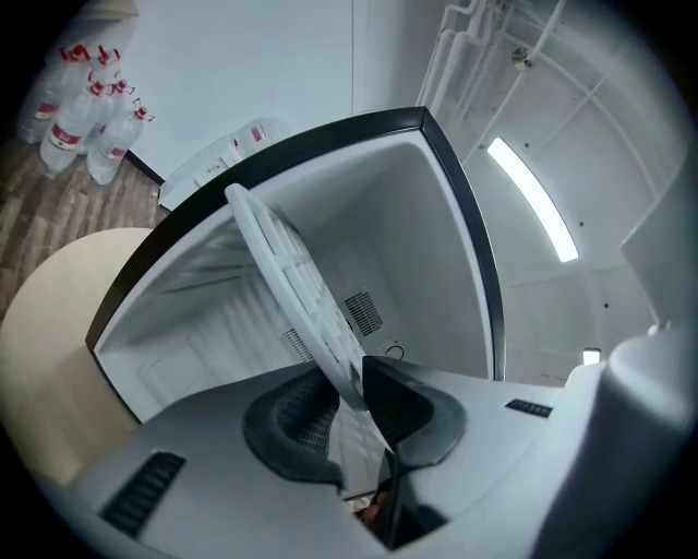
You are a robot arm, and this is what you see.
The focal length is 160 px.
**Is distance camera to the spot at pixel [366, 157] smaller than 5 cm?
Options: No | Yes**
No

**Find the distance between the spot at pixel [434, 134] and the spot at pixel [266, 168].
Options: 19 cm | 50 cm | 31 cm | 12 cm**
12 cm

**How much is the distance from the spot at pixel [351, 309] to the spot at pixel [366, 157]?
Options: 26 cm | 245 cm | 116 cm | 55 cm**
26 cm

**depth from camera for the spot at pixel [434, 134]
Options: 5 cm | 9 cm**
9 cm

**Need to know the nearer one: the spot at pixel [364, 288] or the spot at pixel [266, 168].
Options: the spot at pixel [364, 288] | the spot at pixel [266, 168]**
the spot at pixel [266, 168]

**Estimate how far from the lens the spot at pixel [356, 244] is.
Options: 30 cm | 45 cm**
30 cm

